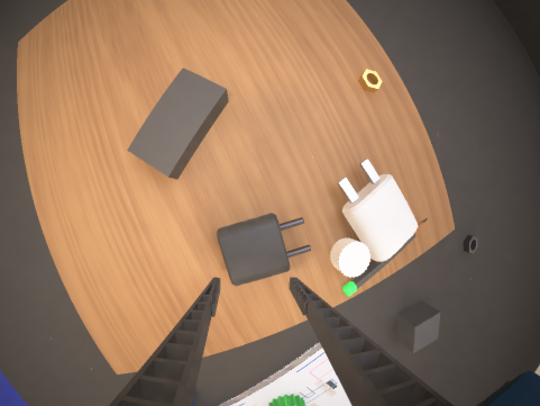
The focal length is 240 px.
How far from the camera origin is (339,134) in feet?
0.551

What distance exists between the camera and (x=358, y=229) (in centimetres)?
15.3

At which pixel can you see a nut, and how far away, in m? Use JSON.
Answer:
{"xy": [372, 78], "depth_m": 0.168}

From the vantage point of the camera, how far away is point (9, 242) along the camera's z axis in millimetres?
137

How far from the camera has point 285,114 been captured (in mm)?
163

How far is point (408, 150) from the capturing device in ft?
0.573

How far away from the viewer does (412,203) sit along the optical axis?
176 mm

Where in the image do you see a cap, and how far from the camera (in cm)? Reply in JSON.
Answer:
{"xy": [349, 256], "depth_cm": 15.2}

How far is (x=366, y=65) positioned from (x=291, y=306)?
202 mm

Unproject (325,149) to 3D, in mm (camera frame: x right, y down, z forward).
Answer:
(40, -38, 167)

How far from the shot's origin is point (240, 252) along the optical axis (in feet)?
0.473

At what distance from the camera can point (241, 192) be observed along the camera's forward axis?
0.528 feet

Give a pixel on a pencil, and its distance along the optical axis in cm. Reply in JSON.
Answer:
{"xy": [375, 267], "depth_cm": 16.5}

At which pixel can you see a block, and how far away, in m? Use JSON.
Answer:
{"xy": [179, 123], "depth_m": 0.135}

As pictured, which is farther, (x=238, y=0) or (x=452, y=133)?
(x=452, y=133)

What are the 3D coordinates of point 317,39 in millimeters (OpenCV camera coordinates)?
(44, -134, 166)

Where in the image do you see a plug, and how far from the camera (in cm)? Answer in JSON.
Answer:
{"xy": [256, 249], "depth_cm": 14.5}

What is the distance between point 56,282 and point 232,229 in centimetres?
17.6

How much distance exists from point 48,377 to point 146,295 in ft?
0.716

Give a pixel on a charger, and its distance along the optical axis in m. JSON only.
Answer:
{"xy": [378, 214], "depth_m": 0.147}

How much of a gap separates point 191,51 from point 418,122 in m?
0.197
